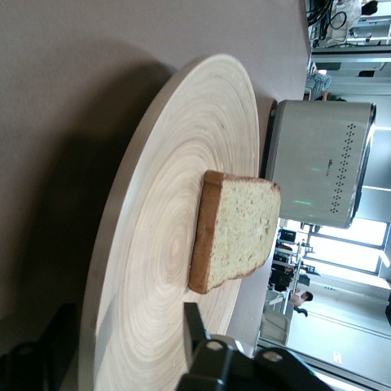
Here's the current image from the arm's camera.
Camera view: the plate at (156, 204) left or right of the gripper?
right
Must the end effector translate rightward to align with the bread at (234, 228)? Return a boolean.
True
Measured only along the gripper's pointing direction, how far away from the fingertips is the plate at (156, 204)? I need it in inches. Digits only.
2.3
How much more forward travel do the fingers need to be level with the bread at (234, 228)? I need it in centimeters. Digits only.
15.1
